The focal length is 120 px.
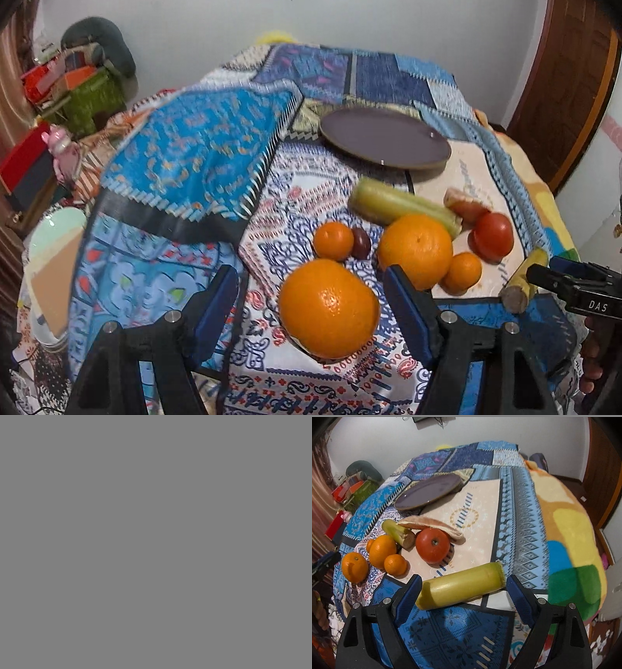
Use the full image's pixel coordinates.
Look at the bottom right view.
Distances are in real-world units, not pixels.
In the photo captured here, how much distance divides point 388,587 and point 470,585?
5.32 inches

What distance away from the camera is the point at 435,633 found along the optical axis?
0.11 meters

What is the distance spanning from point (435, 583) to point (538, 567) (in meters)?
0.14

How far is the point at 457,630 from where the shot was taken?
111 mm

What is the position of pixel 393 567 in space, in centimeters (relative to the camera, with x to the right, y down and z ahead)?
(-10.2, 3.2, 15.2)

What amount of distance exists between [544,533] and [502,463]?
0.34 meters

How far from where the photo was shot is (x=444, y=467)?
16.33 inches

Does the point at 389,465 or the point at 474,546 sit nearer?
the point at 474,546

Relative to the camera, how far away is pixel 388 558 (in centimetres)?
15.5

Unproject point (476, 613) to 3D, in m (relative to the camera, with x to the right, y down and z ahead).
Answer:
(0.015, 0.080, 0.124)

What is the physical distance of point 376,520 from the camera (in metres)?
0.29

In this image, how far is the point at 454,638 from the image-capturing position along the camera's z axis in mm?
104

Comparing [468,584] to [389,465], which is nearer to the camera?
[468,584]

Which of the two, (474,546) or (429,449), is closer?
(474,546)

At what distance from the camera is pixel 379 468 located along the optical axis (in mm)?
1029

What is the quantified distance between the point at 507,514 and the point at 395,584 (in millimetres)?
227

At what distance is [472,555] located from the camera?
17.1cm

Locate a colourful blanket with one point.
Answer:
[569,541]
